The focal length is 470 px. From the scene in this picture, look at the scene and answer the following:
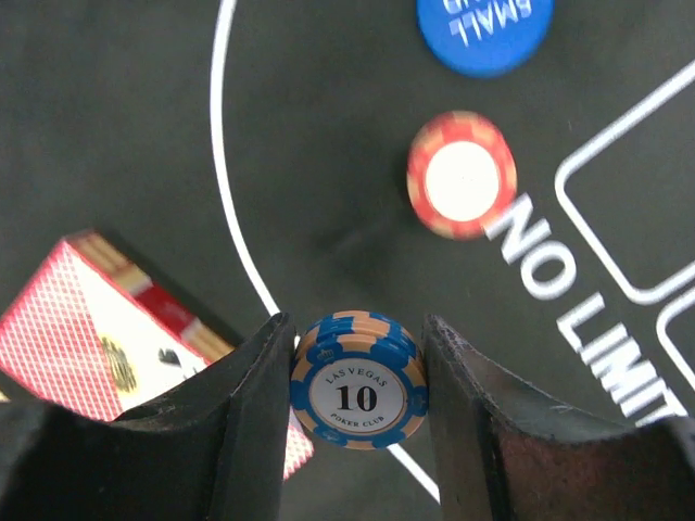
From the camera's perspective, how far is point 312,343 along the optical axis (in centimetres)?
12.8

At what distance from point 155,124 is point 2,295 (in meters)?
0.107

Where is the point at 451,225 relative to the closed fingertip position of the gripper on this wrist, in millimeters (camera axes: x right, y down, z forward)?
(36, -41, 28)

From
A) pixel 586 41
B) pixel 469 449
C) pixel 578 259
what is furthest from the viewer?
pixel 578 259

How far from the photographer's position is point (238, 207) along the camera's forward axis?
19.8cm

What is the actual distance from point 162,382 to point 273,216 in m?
0.082

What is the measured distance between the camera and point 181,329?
19.7 centimetres

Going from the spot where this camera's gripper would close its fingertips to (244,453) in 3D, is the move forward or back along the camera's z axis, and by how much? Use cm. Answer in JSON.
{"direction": "back", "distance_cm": 6.7}

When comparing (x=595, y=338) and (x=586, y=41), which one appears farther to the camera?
(x=595, y=338)

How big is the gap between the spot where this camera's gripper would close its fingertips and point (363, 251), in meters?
0.060

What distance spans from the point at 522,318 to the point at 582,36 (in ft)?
0.371

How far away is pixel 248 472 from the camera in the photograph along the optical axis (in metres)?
0.084

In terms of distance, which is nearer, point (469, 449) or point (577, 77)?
point (469, 449)

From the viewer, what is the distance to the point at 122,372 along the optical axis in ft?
0.641

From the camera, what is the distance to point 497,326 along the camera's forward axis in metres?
0.203

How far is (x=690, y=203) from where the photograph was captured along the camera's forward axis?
0.184 meters

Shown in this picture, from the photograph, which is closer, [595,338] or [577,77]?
[577,77]

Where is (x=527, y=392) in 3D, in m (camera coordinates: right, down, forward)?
(0.033, 0.024, 0.086)

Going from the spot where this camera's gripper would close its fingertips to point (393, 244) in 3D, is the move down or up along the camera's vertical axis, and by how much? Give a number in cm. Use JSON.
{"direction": "up", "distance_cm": 3.5}

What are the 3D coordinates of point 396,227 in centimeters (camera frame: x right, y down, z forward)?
(2.1, -1.4, 19.5)

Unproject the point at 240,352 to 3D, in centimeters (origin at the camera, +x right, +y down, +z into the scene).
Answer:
(-2.4, 2.1, 10.7)

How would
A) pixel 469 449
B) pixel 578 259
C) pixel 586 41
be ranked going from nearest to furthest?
pixel 469 449 → pixel 586 41 → pixel 578 259

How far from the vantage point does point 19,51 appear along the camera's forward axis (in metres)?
0.188

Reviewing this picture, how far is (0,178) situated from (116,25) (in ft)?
0.268

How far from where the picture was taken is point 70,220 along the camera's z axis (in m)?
0.204

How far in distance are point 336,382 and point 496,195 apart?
9.2 cm

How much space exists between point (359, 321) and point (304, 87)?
10.2 cm
